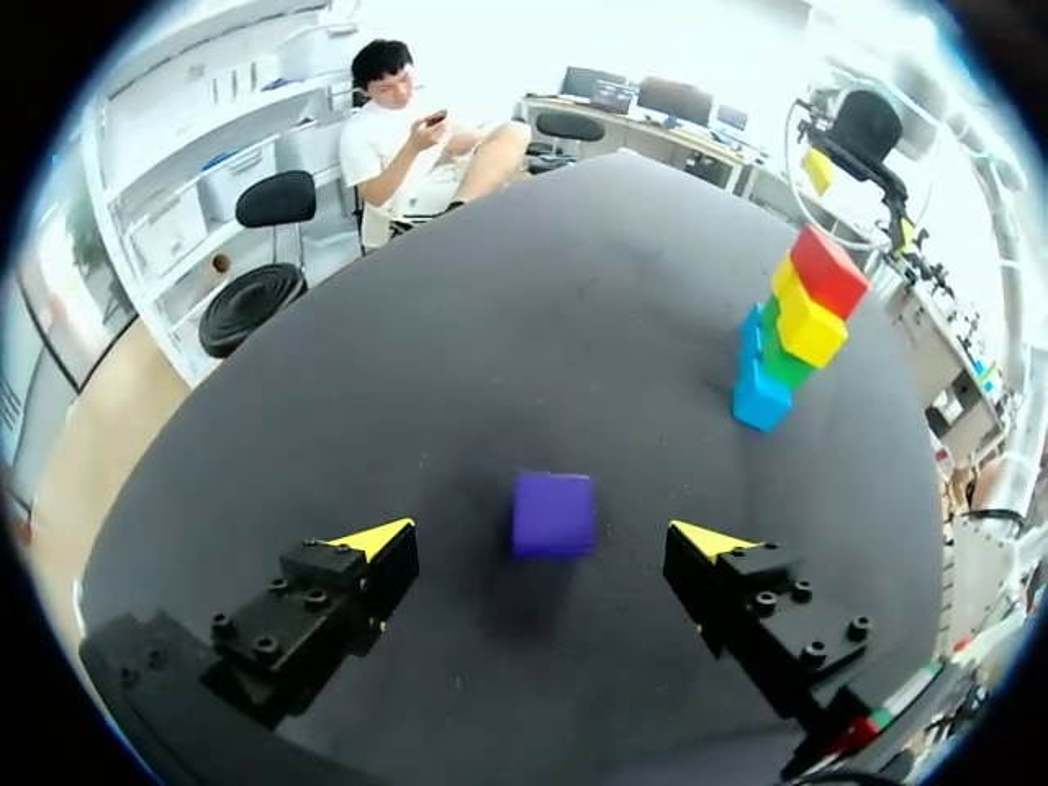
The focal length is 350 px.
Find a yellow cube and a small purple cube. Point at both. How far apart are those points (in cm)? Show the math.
Yellow cube: pixel (813, 331), depth: about 14.0 cm
Small purple cube: pixel (554, 524), depth: about 12.4 cm
Difference in the image plane: about 16.4 cm
Depth difference = 14.0 - 12.4 = 1.6 cm
Distance = sqrt(difference in the image plane^2 + depth difference^2) = sqrt(16.4^2 + 1.6^2) = 16.5 cm
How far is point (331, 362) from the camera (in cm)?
18.9
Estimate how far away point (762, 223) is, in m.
0.504
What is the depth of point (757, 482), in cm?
17.6
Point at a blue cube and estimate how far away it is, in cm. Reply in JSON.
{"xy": [762, 400], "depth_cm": 18.2}
